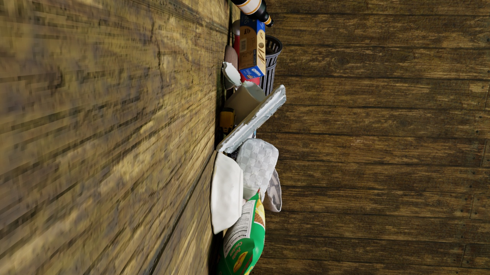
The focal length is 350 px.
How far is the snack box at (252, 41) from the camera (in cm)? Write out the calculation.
Opposite edges: (246, 15), (246, 79)
Physical size parallel to the image plane ≈ 17.7 cm
Apparent size = 79 - 15 = 64 px
Depth = focal length * physical size / apparent size = 350 * 17.7 / 64 = 96.8 cm
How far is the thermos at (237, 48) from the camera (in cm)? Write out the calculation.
Opposite edges: (235, 20), (257, 85)
Physical size parallel to the image plane ≈ 21.7 cm
Apparent size = sqrt((257 - 235)^2 + (85 - 20)^2) = 69 px
Depth = focal length * physical size / apparent size = 350 * 21.7 / 69 = 110.1 cm
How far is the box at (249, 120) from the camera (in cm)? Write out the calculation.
Opposite edges: (219, 151), (284, 87)
Physical size parallel to the image plane ≈ 21.9 cm
Apparent size = sqrt((284 - 219)^2 + (151 - 87)^2) = 91 px
Depth = focal length * physical size / apparent size = 350 * 21.9 / 91 = 84.2 cm
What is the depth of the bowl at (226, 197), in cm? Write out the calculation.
Opposite edges: (219, 151), (219, 232)
Physical size parallel to the image plane ≈ 18.8 cm
Apparent size = 232 - 151 = 81 px
Depth = focal length * physical size / apparent size = 350 * 18.8 / 81 = 81.2 cm
